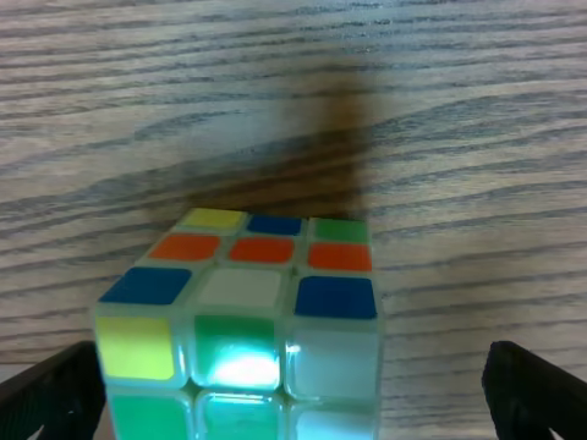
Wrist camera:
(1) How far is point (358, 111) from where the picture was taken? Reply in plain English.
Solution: Looks like 11.5 cm.
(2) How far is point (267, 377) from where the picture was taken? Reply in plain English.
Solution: Looks like 7.7 cm.
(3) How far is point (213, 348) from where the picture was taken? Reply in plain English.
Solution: Looks like 7.6 cm.
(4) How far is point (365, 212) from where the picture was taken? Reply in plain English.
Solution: Looks like 12.5 cm.
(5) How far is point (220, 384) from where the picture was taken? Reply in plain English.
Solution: Looks like 7.9 cm.
